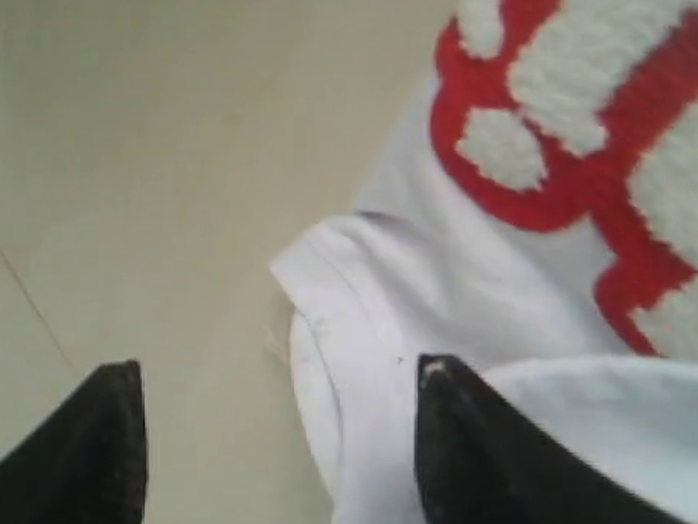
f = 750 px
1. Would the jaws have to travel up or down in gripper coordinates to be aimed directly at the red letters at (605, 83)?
Up.
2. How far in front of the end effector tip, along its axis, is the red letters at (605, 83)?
About 3.1 cm.
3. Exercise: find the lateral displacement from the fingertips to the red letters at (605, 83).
Right 5.7 cm.
